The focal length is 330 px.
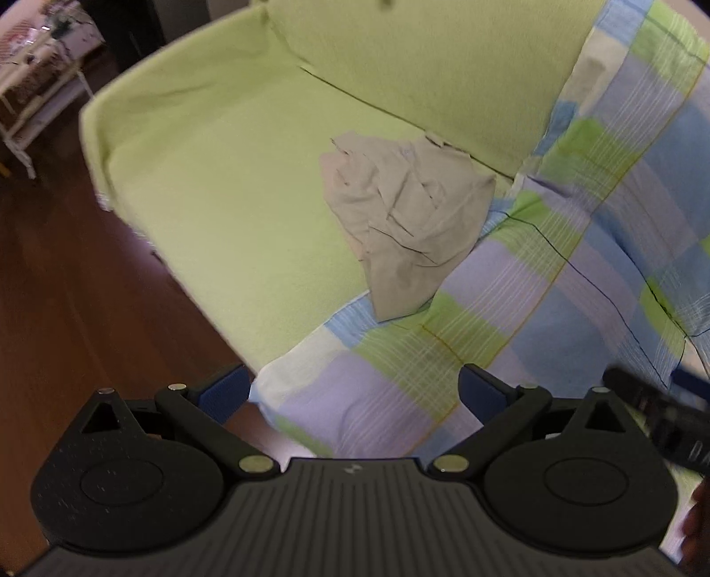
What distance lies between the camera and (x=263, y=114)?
65.6 cm

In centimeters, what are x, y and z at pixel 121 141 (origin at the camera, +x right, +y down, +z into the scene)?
(-58.7, -37.2, 61.2)

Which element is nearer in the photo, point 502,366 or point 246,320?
point 502,366

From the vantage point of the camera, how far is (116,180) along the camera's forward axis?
598 millimetres

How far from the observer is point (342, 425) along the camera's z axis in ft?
1.103

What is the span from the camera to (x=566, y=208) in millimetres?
511

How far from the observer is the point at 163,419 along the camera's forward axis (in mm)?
82

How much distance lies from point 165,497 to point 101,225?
1611 millimetres

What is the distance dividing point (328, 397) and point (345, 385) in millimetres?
23

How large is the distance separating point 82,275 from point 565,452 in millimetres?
1595

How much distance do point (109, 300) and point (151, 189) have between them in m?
0.749

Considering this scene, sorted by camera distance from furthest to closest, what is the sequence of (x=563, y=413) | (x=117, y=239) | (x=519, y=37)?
(x=117, y=239), (x=519, y=37), (x=563, y=413)

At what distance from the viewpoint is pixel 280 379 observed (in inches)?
15.02

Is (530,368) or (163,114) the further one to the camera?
(163,114)

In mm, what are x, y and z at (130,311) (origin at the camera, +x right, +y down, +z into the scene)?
(-843, 80, 1029)

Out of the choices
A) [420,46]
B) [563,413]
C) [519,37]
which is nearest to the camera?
[563,413]

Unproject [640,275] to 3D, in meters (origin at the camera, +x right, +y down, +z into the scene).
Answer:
(0.534, -0.027, 0.453)

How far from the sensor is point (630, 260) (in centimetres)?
46.2

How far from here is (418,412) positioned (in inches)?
13.19

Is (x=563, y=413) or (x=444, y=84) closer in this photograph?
(x=563, y=413)

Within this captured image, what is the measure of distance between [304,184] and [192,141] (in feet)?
1.003

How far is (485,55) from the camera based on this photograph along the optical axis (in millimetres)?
407

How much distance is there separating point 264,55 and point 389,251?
685 millimetres
